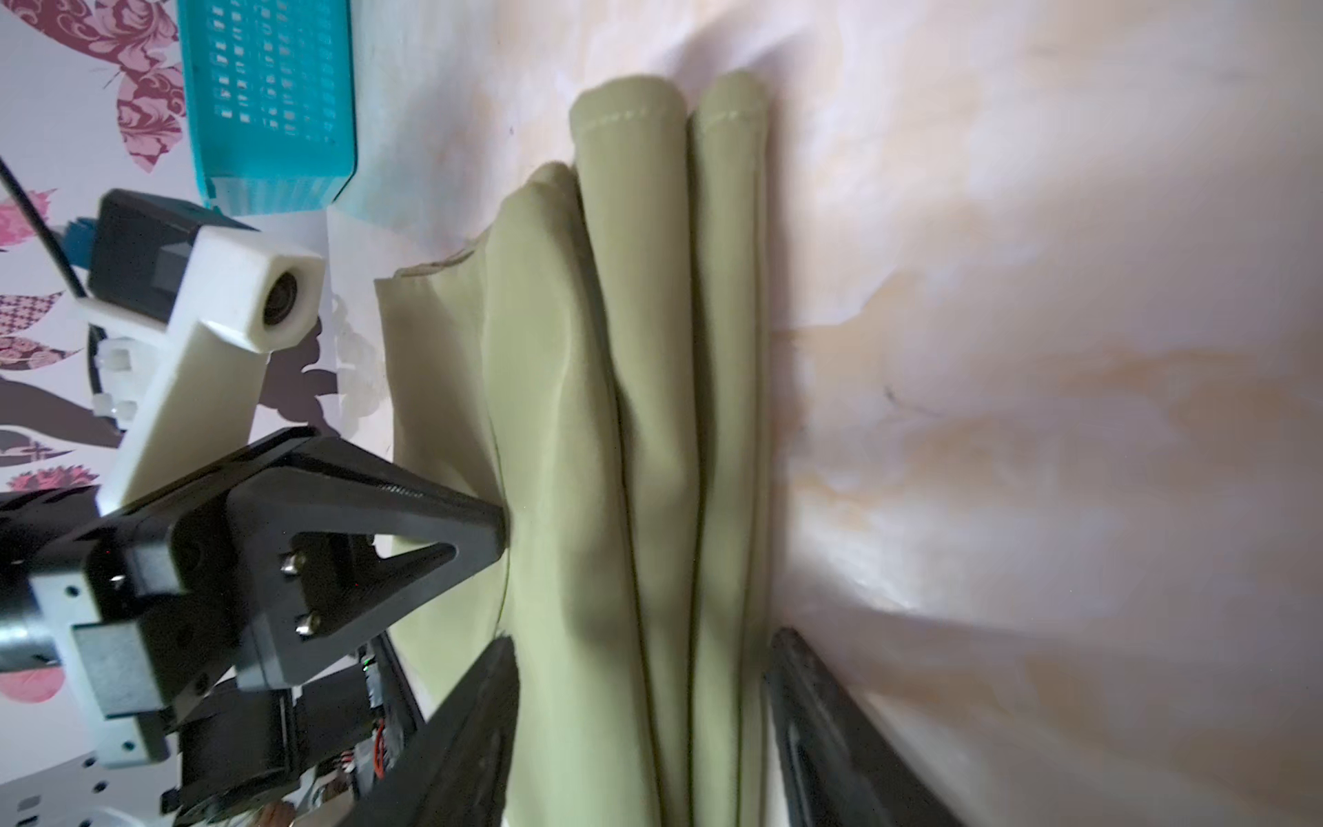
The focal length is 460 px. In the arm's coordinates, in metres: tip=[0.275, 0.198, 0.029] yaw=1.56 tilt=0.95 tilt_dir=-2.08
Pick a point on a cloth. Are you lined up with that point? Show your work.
Cloth: at (576, 371)
Spot straight below the gripper: (684, 650)
Offset right in the image ≈ -0.019 m
Offset up in the image ≈ 0.057 m
Image right, in the arm's axes = (cos(yaw), sin(yaw)) = (cos(1.56), sin(1.56)) = (0.011, 1.000)
Image up, in the arm's axes = (-sin(yaw), cos(yaw)) = (-1.000, 0.011)
Move = offset right * image right + offset up * image up = -0.019 * (0.011, 1.000) + 0.057 * (-1.000, 0.011) = (-0.057, -0.018) m
Target = tip + move = (0.275, 0.198) + (-0.057, -0.018) = (0.218, 0.180) m
Distance to move = sqrt((-0.057)^2 + (-0.018)^2) = 0.060 m
Lined up (within 0.02 m)? 0.060 >= 0.02, so no
